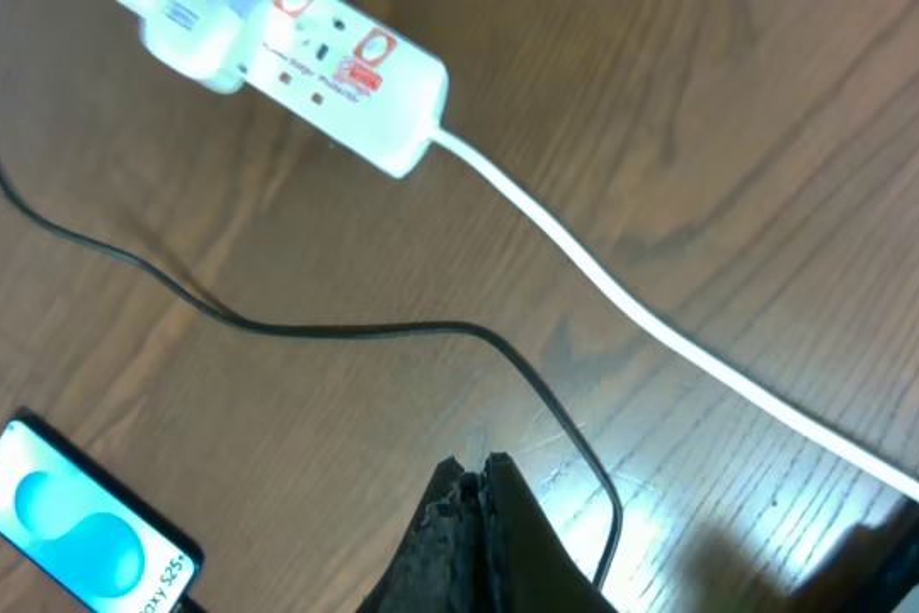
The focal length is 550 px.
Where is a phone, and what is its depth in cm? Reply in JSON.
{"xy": [50, 501], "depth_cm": 34.7}
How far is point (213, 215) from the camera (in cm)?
33.3
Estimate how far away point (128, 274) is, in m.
0.343
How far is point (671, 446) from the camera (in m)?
0.299
